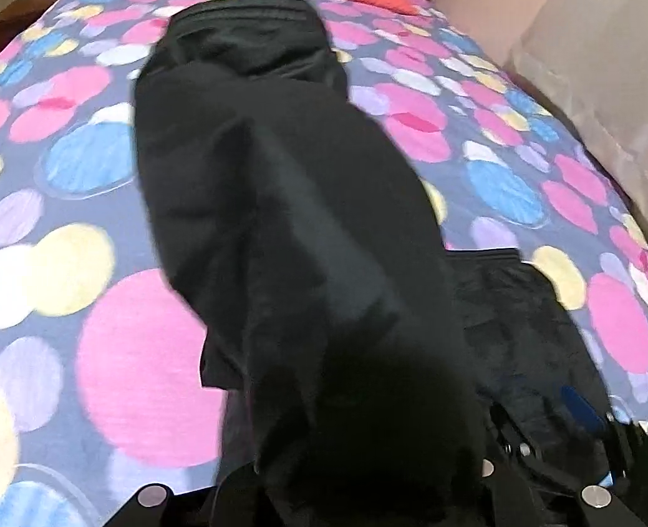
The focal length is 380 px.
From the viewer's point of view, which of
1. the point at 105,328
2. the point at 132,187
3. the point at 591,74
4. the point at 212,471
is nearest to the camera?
the point at 212,471

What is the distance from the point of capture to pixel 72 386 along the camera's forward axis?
241 millimetres

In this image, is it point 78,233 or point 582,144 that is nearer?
point 78,233

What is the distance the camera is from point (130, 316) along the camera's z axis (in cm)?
29.3

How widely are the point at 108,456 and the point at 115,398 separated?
46mm

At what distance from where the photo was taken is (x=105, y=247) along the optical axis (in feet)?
1.063

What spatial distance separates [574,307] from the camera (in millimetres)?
432

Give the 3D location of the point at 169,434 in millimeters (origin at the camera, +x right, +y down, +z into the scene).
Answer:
(-117, 120, 247)

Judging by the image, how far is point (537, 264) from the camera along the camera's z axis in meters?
0.460

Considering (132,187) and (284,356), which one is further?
(132,187)

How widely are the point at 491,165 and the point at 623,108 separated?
444 millimetres

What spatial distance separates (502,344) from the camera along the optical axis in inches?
12.84

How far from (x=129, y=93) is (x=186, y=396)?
460 millimetres

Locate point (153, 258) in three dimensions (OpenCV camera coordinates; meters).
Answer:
(-0.159, -0.008, 0.335)

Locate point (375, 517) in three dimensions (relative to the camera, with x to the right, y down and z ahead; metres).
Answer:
(0.008, 0.047, 0.060)

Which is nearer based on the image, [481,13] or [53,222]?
[53,222]

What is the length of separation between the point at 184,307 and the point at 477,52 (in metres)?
1.205

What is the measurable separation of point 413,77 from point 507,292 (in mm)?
557

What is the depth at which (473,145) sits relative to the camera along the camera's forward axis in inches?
24.02

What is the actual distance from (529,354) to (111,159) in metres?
0.499

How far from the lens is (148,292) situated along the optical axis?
1.024 ft

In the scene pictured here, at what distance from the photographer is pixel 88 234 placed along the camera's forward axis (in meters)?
0.327

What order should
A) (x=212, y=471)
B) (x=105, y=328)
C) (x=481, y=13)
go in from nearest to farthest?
(x=212, y=471), (x=105, y=328), (x=481, y=13)
